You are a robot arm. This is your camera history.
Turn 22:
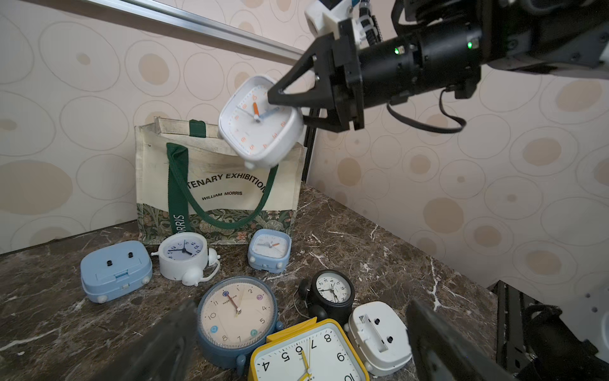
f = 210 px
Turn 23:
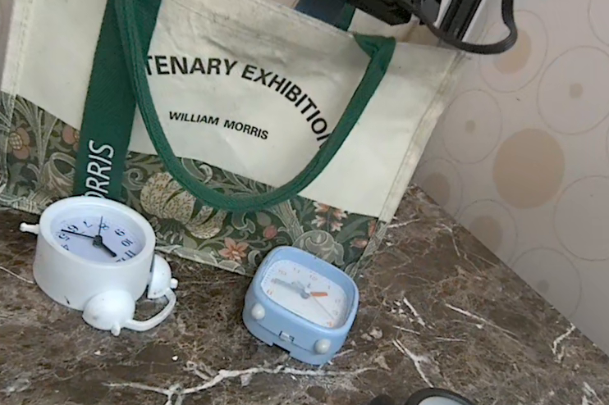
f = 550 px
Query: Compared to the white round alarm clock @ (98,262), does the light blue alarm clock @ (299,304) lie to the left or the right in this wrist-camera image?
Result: right
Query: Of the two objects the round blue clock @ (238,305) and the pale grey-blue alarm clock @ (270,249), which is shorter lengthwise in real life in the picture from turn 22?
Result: the pale grey-blue alarm clock
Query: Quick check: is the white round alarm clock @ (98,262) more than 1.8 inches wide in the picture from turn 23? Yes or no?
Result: yes
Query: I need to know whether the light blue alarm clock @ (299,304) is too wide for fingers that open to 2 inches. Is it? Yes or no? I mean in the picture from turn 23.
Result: yes
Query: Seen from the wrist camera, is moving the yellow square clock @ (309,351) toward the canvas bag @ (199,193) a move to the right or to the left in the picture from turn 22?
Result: left
